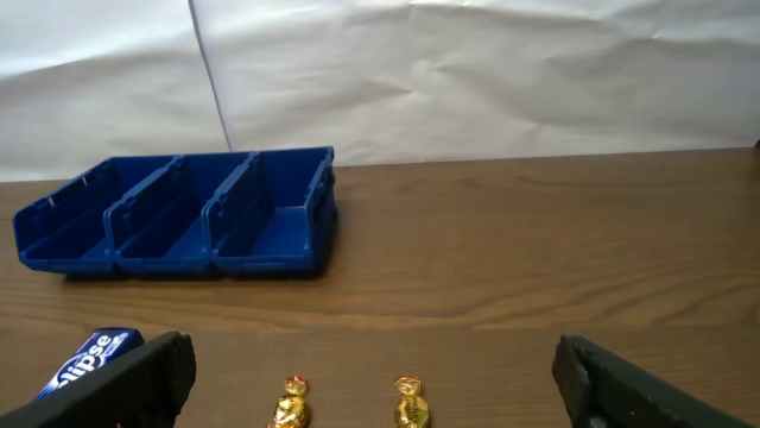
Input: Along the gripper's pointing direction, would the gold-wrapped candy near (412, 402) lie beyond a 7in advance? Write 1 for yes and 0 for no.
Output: 0
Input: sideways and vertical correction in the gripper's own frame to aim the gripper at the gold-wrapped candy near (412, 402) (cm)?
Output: Right by 2.1cm / down by 15.3cm.
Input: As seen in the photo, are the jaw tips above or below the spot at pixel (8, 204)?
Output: Below.
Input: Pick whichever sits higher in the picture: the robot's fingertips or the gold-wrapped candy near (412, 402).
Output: The robot's fingertips.
